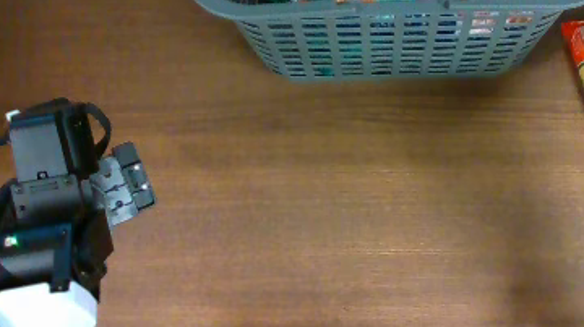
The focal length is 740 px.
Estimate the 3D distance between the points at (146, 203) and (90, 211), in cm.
17.4
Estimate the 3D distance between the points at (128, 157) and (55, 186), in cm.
16.4
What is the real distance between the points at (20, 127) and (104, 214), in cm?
9.1
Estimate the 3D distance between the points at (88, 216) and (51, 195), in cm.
4.2
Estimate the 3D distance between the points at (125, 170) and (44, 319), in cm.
25.2
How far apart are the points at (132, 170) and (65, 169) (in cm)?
16.0
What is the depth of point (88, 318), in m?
0.513
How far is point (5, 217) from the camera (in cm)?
68.2
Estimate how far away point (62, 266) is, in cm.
49.9
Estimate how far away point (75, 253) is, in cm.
51.1
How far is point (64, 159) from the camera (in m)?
0.565
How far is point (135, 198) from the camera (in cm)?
72.5
